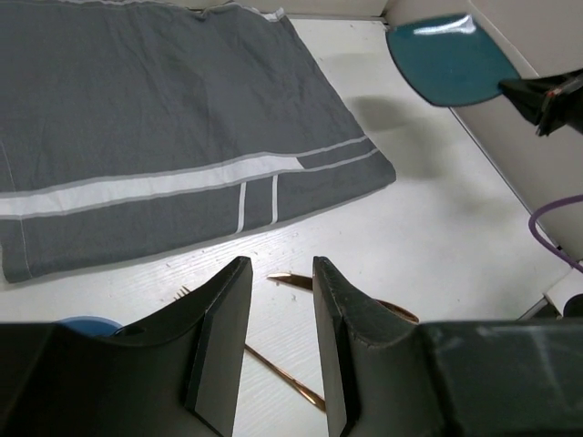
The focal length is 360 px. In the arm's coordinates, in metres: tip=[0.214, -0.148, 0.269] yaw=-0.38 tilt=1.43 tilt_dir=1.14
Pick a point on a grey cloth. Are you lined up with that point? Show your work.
Grey cloth: at (124, 93)
Spot straight below the gripper: (199, 363)
Offset right in the image ≈ -0.145 m
Offset up in the image ≈ 0.336 m
Image right, in the arm's axes = (cos(yaw), sin(yaw)) = (cos(-0.38), sin(-0.38)) = (0.929, -0.371)
Image up, in the arm's axes = (-sin(yaw), cos(yaw)) = (0.371, 0.929)
Move = offset right * image right + offset up * image up = -0.145 * (0.929, -0.371) + 0.336 * (0.371, 0.929) = (-0.010, 0.366) m
New position = tip + move = (0.214, -0.148) + (-0.010, 0.366) = (0.204, 0.218) m
Distance to move = sqrt((-0.010)^2 + 0.366^2) = 0.366 m
Lined up (within 0.02 m)? 0.366 >= 0.02, so no
